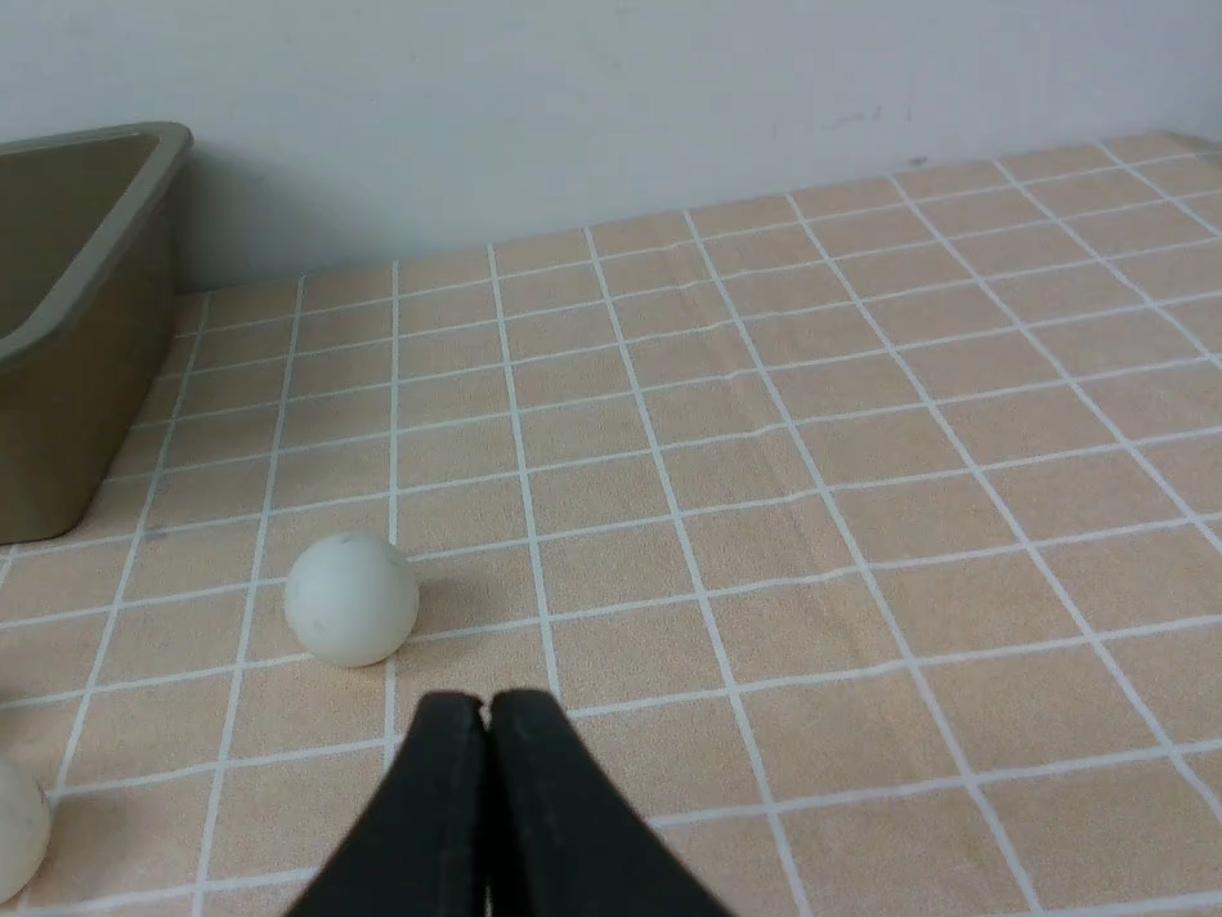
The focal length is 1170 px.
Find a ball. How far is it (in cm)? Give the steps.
Pixel: (350, 584)
Opposite edges: (283, 600), (419, 600)
Size in the image = 419 − 283 = 136 px
Real size ≈ 3.9 cm
Depth = focal length × real size ÷ size in the image = 1170 × 3.9 ÷ 136 = 33.6 cm
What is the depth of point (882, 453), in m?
0.391
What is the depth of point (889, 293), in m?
0.475
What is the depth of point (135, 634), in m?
0.387
